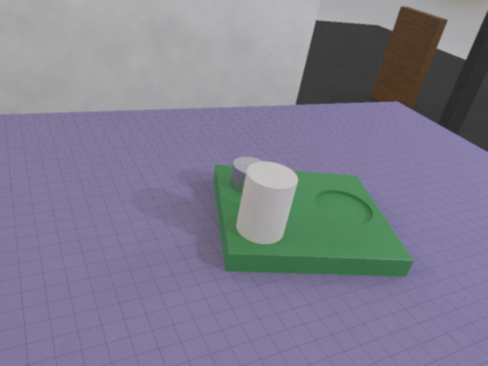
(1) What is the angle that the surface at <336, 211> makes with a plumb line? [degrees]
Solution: 90
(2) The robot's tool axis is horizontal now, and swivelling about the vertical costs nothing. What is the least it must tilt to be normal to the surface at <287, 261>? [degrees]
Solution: 0
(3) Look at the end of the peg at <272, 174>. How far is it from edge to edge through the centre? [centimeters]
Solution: 3.5
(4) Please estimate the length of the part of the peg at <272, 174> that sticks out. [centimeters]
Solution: 4.6
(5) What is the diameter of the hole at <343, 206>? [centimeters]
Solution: 4.9
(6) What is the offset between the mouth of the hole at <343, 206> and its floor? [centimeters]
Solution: 0.3
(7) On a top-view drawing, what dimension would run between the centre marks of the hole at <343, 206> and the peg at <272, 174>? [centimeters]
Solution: 8.6
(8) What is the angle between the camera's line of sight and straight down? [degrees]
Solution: 59
